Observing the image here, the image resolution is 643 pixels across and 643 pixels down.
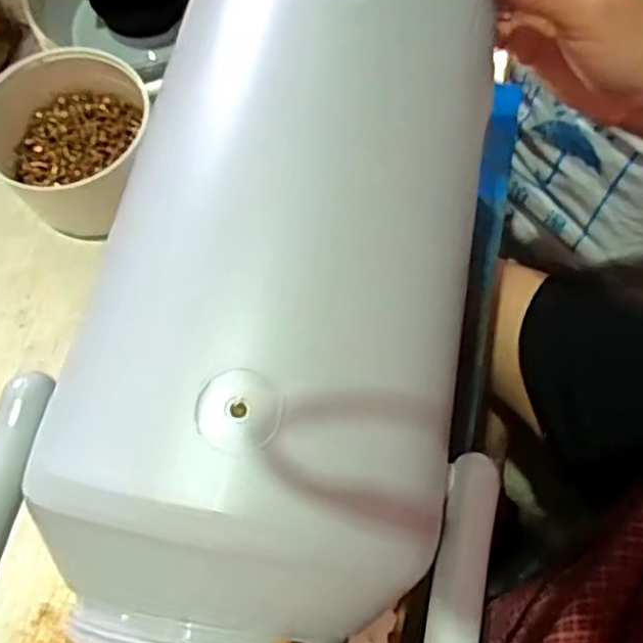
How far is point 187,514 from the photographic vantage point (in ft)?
0.692

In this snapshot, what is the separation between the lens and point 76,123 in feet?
1.633

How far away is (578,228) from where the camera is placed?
0.680 m

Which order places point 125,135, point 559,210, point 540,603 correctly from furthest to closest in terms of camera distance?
point 559,210
point 540,603
point 125,135

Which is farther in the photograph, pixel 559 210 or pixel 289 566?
pixel 559 210

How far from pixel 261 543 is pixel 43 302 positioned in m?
0.349

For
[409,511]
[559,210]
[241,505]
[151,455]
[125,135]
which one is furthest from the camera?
[559,210]

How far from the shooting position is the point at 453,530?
27.5cm

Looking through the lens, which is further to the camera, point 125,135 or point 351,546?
point 125,135

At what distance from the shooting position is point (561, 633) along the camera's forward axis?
44.3 cm

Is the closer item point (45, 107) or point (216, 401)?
point (216, 401)

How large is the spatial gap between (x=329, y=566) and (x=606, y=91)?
27.6cm

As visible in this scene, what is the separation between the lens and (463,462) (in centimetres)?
29.3

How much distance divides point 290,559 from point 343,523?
0.019m

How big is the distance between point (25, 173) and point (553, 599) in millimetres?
531

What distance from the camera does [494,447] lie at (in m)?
0.841

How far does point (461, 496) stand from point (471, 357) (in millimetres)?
183

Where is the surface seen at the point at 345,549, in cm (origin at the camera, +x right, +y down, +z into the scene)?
(0.8, 7.0, 21.9)

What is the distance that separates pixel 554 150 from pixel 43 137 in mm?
439

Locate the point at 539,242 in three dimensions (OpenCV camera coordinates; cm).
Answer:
(23.8, -8.6, 74.4)

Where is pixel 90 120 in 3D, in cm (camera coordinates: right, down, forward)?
(-16.2, -14.2, 49.8)

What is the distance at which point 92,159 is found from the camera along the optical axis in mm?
483

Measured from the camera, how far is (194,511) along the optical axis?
21.1 cm
